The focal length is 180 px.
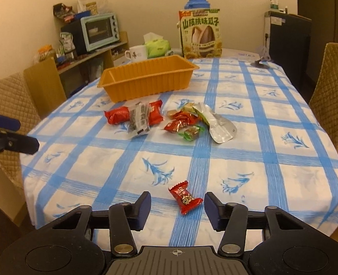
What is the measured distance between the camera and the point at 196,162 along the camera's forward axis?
278mm

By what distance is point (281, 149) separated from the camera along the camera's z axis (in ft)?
0.910

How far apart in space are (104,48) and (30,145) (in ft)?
4.804

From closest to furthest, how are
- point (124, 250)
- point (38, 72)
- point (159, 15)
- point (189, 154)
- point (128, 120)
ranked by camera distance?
point (124, 250), point (189, 154), point (128, 120), point (38, 72), point (159, 15)

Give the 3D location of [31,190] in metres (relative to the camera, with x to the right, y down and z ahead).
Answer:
(-0.262, 0.093, 0.263)

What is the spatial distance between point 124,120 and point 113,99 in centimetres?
11.9

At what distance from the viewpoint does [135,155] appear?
12.08 inches

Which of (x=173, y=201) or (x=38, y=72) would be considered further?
(x=38, y=72)

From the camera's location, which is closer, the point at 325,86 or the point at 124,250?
the point at 124,250

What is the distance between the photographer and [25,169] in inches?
12.32

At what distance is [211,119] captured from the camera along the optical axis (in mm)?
330

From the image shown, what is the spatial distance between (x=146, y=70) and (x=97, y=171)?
440 millimetres

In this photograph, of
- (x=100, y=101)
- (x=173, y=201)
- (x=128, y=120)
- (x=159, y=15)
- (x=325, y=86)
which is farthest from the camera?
(x=159, y=15)

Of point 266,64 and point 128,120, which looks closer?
point 128,120

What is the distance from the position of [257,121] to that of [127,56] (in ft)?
2.458

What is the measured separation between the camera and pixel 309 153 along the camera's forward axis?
10.20 inches

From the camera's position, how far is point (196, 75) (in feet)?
1.976

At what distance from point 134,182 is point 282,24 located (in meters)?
1.237

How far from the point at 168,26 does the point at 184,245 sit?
162.2 cm

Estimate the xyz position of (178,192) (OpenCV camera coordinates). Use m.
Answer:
(0.012, 0.067, 0.217)

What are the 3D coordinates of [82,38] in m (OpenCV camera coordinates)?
(-0.669, -0.773, 1.155)

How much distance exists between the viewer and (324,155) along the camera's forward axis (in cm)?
24.9

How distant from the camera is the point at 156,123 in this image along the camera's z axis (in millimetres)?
377
